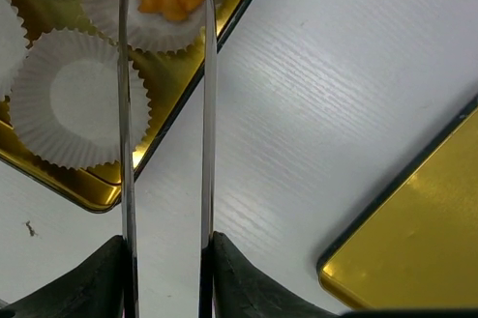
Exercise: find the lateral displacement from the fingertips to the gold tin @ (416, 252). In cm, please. Right 17.3 cm
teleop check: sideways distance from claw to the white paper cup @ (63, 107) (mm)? Left 66 mm
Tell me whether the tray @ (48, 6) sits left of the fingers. Yes
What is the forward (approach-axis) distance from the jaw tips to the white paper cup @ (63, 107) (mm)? 107 mm
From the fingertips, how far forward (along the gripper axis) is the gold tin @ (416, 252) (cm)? 5.9 cm
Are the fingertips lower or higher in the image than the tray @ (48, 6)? Lower
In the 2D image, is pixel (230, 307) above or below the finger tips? Below
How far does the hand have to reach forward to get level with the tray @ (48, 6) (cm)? 13.2 cm
